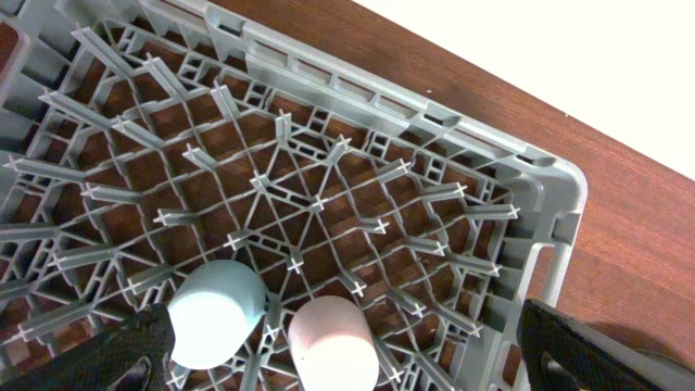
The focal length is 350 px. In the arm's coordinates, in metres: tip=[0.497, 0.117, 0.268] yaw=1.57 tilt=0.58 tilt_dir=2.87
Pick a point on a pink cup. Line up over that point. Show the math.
Pink cup: pixel (330, 342)
Where the gripper would land: (305, 260)
Gap right in the image ≈ 0.018 m
Gap up in the image ≈ -0.056 m
Image right, in the arm's axes = (cos(yaw), sin(yaw)) = (cos(1.57), sin(1.57)) = (0.001, 1.000)
Image up, in the arm's axes = (-sin(yaw), cos(yaw)) = (-1.000, 0.001)
Move = gap right × image right + gap up × image up = 0.018 × (0.001, 1.000) + (-0.056) × (-1.000, 0.001) = (0.056, 0.018) m
Goal = tip + move = (0.497, 0.117) + (0.056, 0.018) = (0.553, 0.135) m
Distance to move = √(0.056² + 0.018²) = 0.059 m
Lined up before the move (within 0.02 m)? 0.059 ≥ 0.02, so no
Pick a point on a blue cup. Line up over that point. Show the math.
Blue cup: pixel (217, 313)
Where the gripper would land: (305, 260)
Gap right in the image ≈ -0.062 m
Gap up in the image ≈ -0.033 m
Image right, in the arm's axes = (cos(yaw), sin(yaw)) = (cos(1.57), sin(1.57)) = (0.001, 1.000)
Image up, in the arm's axes = (-sin(yaw), cos(yaw)) = (-1.000, 0.001)
Move = gap right × image right + gap up × image up = -0.062 × (0.001, 1.000) + (-0.033) × (-1.000, 0.001) = (0.033, -0.062) m
Goal = tip + move = (0.497, 0.117) + (0.033, -0.062) = (0.530, 0.055) m
Distance to move = √(0.033² + (-0.062)²) = 0.070 m
Lined up before the move (within 0.02 m)? 0.070 ≥ 0.02, so no
